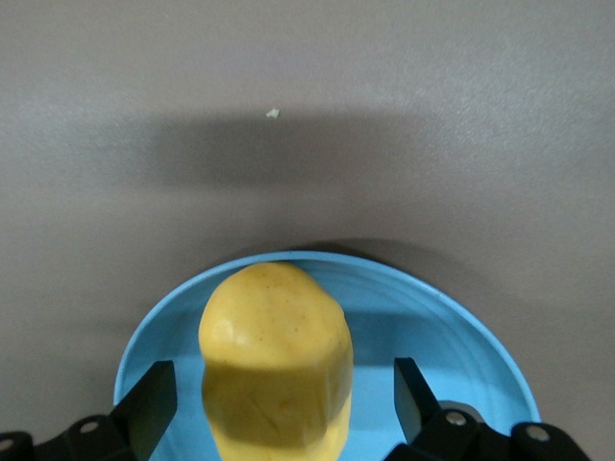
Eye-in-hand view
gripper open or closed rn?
Open, jaws apart
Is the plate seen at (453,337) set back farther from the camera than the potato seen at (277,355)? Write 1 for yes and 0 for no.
1
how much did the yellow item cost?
Can't tell its price from the photo.
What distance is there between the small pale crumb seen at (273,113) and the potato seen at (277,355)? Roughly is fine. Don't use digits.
ten centimetres
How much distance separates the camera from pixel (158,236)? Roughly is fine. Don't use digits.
eighteen centimetres
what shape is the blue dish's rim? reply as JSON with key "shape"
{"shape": "round"}
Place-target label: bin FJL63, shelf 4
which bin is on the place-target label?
The label says bin FJL63.
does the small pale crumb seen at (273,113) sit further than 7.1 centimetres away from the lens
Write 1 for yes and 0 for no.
1
